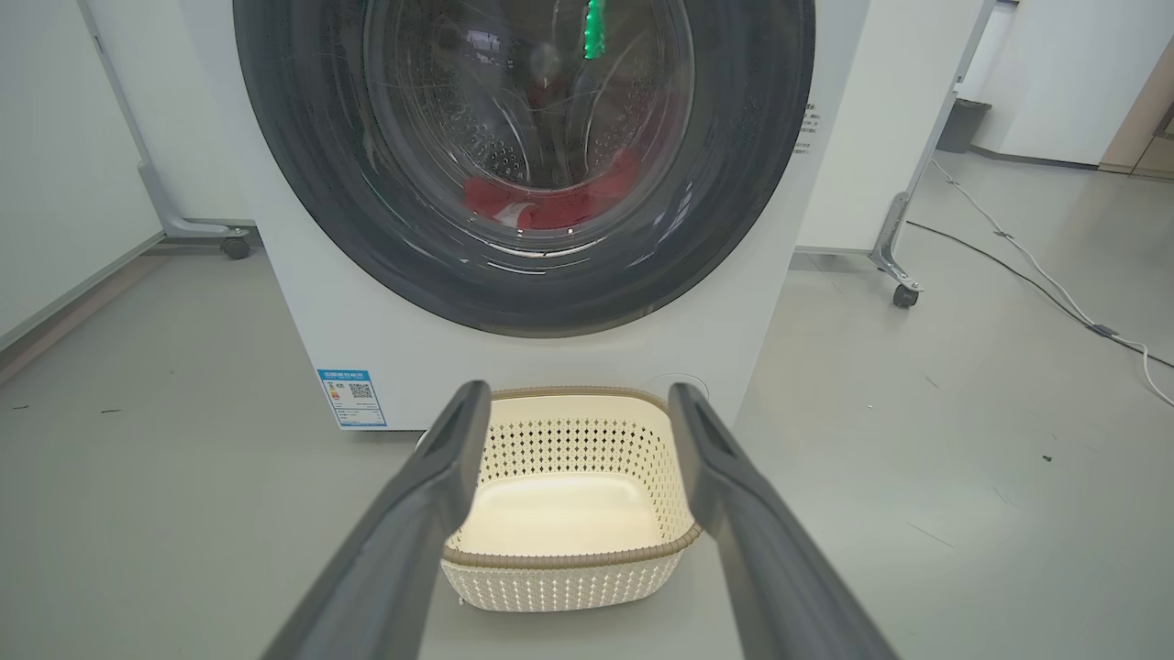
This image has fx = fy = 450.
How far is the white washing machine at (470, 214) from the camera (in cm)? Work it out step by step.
Physical span ~ 56.9 cm
Edges: (254, 214), (802, 214)
Span in the image = 802 - 254 = 548 px
Depth = focal length * physical span / span in the image = 450 * 56.9 / 548 = 46.7 cm
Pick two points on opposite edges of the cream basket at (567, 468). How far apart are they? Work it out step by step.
Physical span ~ 24.1 cm
Edges: (565, 389), (573, 609)
Span in the image = sqrt((573 - 565)**2 + (609 - 389)**2) = 220 px
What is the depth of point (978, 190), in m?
1.98
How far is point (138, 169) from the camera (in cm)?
93.3
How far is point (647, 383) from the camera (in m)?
0.61
